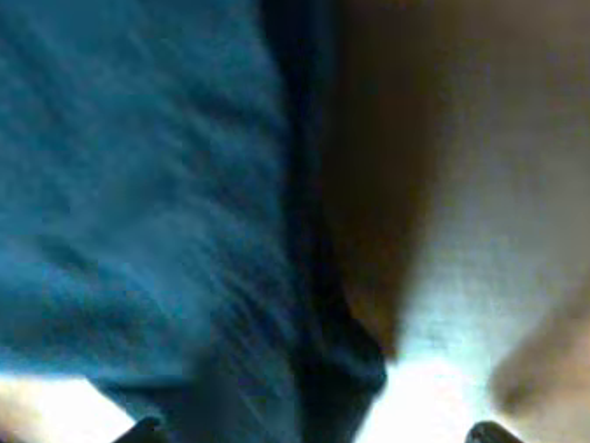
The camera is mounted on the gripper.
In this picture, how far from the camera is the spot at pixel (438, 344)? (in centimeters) 8.8 centimeters.
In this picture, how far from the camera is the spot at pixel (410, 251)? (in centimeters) 7.8 centimeters.
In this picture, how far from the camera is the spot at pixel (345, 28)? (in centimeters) 6.2 centimeters.
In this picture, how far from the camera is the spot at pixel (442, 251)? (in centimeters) 7.5 centimeters.
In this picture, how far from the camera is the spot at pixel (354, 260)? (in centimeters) 8.5 centimeters.
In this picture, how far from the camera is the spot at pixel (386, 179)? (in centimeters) 7.2 centimeters.
